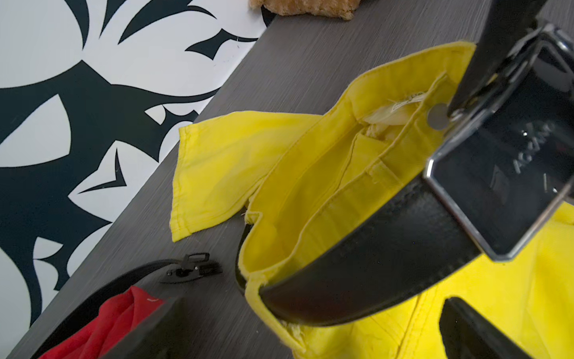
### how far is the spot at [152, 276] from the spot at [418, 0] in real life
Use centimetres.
61.4 centimetres

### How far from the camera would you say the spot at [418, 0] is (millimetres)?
455 millimetres

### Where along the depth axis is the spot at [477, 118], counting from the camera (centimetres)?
7.4 centimetres

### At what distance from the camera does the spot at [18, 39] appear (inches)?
14.1 inches

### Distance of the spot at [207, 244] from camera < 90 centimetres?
yes

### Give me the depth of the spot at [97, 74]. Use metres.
0.429 metres

